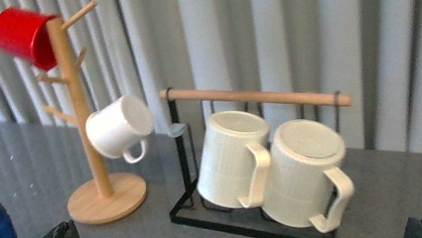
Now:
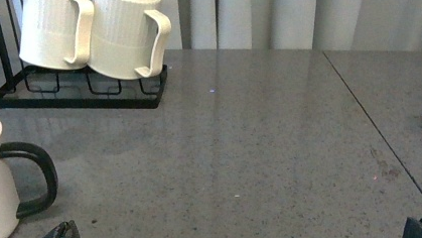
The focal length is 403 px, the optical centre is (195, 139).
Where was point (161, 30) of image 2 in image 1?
[342, 194]
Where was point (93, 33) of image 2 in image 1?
[268, 183]
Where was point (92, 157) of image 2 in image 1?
out of view
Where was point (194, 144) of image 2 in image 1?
out of view
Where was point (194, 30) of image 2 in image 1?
[380, 131]
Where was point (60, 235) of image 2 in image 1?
on the gripper
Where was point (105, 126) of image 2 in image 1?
out of view
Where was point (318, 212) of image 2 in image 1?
out of view
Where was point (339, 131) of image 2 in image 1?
out of view
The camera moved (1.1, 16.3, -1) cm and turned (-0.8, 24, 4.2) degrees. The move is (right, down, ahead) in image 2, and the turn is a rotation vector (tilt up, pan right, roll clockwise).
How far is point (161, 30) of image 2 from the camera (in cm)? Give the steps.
In image 1: (342, 194)
Lens distortion: small
Corrected for the turn = (342, 194) rotated by (0.8, -24, -4.2) degrees = (170, 181)
Shift in y = 181 − 30 = 151 px
Pixels from centre = 181 − 139 = 42 px
Depth = (focal length × move down − pixels from centre × move ahead) ÷ shift = (403 × 16.3 − 42 × (-1)) ÷ 151 = (6568.9 − (-42)) ÷ 151 = 6610.9 ÷ 151 = 43.8 cm
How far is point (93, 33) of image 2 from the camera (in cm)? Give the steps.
In image 1: (268, 183)
Lens distortion: small
Corrected for the turn = (268, 183) rotated by (0.8, -24, -4.2) degrees = (100, 179)
Shift in y = 179 − 33 = 146 px
Pixels from centre = 179 − 139 = 40 px
Depth = (focal length × move down − pixels from centre × move ahead) ÷ shift = (403 × 16.3 − 40 × (-1)) ÷ 146 = (6568.9 − (-40)) ÷ 146 = 6608.9 ÷ 146 = 45.3 cm
